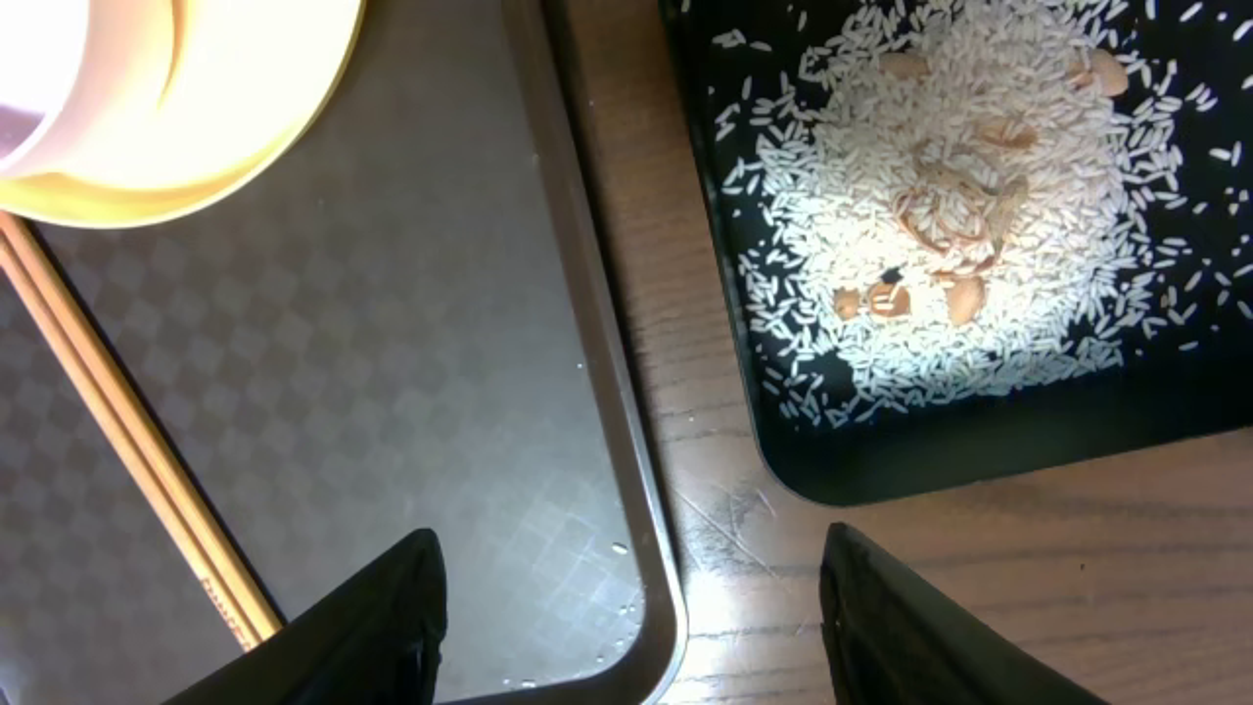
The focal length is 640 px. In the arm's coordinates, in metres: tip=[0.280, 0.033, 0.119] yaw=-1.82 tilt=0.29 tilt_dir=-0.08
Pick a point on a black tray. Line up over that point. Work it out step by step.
Black tray: pixel (1171, 398)
Going straight down, the gripper lands at: (640, 397)
Error right in the image ≈ 0.164 m
Error up in the image ≈ 0.007 m
Image right, in the arm's axes = (cos(yaw), sin(yaw)) = (cos(-1.82), sin(-1.82)) = (-0.247, -0.969)
Image up, in the arm's axes = (-sin(yaw), cos(yaw)) = (0.969, -0.247)
Move = error right × image right + error up × image up = 0.164 × (-0.247, -0.969) + 0.007 × (0.969, -0.247) = (-0.034, -0.161) m
New position = tip + move = (0.280, 0.033) + (-0.034, -0.161) = (0.246, -0.128) m
Length of the move = √((-0.034)² + (-0.161)²) = 0.165 m
Lined up to begin with (within 0.02 m)? 0.165 ≥ 0.02, so no
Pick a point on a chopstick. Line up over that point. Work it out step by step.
Chopstick: pixel (124, 420)
Going straight down, the gripper lands at: (640, 397)
Error right in the image ≈ -0.193 m
Error up in the image ≈ -0.013 m
Image right, in the arm's axes = (cos(yaw), sin(yaw)) = (cos(-1.82), sin(-1.82)) = (-0.247, -0.969)
Image up, in the arm's axes = (-sin(yaw), cos(yaw)) = (0.969, -0.247)
Move = error right × image right + error up × image up = -0.193 × (-0.247, -0.969) + (-0.013) × (0.969, -0.247) = (0.035, 0.190) m
New position = tip + move = (0.280, 0.033) + (0.035, 0.190) = (0.315, 0.223) m
Length of the move = √(0.035² + 0.190²) = 0.193 m
Lined up to begin with (within 0.02 m)? 0.193 ≥ 0.02, so no
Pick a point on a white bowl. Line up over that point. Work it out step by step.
White bowl: pixel (89, 47)
Going straight down, the gripper lands at: (640, 397)
Error right in the image ≈ -0.143 m
Error up in the image ≈ 0.101 m
Image right, in the arm's axes = (cos(yaw), sin(yaw)) = (cos(-1.82), sin(-1.82)) = (-0.247, -0.969)
Image up, in the arm's axes = (-sin(yaw), cos(yaw)) = (0.969, -0.247)
Move = error right × image right + error up × image up = -0.143 × (-0.247, -0.969) + 0.101 × (0.969, -0.247) = (0.133, 0.114) m
New position = tip + move = (0.280, 0.033) + (0.133, 0.114) = (0.413, 0.147) m
Length of the move = √(0.133² + 0.114²) = 0.175 m
Lined up to begin with (within 0.02 m)? 0.175 ≥ 0.02, so no
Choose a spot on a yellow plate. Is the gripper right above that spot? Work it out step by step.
Yellow plate: pixel (259, 69)
Going straight down, the gripper lands at: (640, 397)
Error right in the image ≈ -0.127 m
Error up in the image ≈ 0.109 m
Image right, in the arm's axes = (cos(yaw), sin(yaw)) = (cos(-1.82), sin(-1.82)) = (-0.247, -0.969)
Image up, in the arm's axes = (-sin(yaw), cos(yaw)) = (0.969, -0.247)
Move = error right × image right + error up × image up = -0.127 × (-0.247, -0.969) + 0.109 × (0.969, -0.247) = (0.137, 0.096) m
New position = tip + move = (0.280, 0.033) + (0.137, 0.096) = (0.417, 0.129) m
Length of the move = √(0.137² + 0.096²) = 0.167 m
Lined up (within 0.02 m)? 0.167 ≥ 0.02, so no
